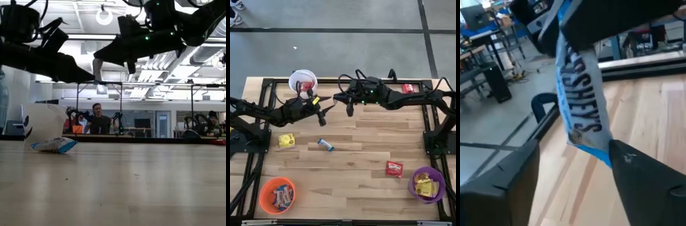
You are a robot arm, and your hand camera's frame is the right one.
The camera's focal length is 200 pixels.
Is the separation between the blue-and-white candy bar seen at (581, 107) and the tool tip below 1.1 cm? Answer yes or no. No.
